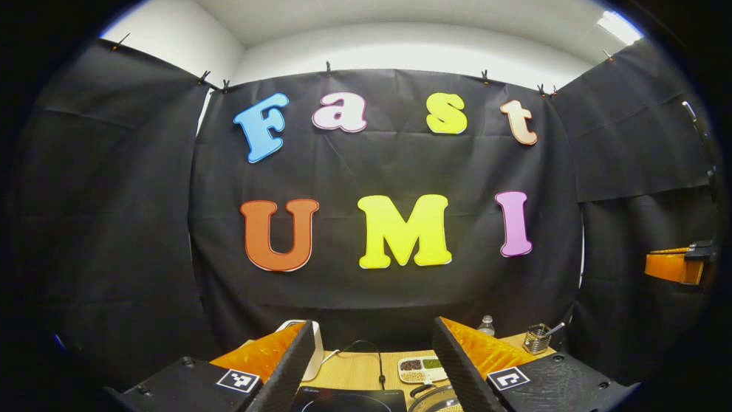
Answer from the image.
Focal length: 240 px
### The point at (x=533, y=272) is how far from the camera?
761 millimeters

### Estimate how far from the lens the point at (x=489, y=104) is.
879 millimeters

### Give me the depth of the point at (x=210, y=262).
788 millimeters

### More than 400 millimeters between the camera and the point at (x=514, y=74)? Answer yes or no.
yes

